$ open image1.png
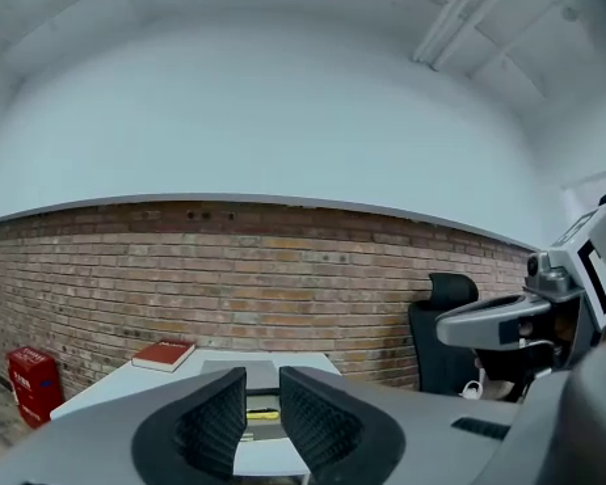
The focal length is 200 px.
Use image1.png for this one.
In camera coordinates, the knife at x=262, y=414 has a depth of 35 cm.
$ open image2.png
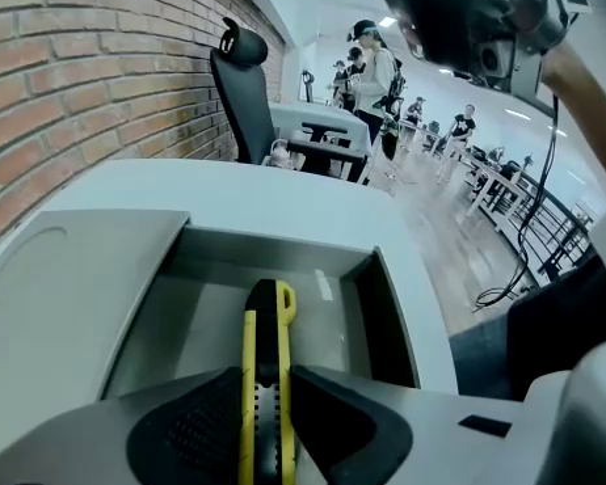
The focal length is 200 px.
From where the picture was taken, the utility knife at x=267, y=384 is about 9 cm away.
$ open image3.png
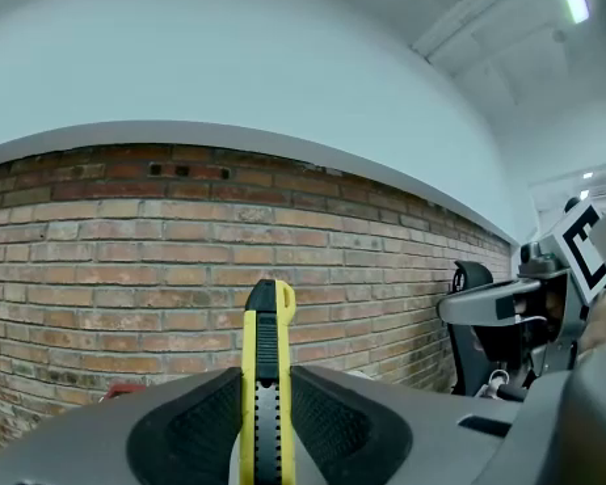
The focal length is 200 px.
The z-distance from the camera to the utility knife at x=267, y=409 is 8 cm.
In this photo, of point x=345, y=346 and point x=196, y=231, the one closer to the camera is point x=196, y=231.
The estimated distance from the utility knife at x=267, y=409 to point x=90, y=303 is 54 cm.
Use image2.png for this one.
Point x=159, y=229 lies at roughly 11 cm from the camera.
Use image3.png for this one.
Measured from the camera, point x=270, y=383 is 9 cm away.
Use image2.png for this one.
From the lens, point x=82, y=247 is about 8 cm away.
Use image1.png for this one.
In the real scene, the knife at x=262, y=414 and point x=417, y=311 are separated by 77 cm, point to point.
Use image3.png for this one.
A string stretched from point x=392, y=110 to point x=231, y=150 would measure 60 cm.
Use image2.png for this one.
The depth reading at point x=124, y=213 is 11 cm.
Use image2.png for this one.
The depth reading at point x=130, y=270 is 8 cm.
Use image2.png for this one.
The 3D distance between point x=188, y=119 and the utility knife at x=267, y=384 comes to 83 cm.
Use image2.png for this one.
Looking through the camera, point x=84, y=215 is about 10 cm away.
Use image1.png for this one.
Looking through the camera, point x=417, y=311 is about 82 cm away.
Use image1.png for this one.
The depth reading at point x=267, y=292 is 82 cm.
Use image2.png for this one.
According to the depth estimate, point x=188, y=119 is 59 cm from the camera.
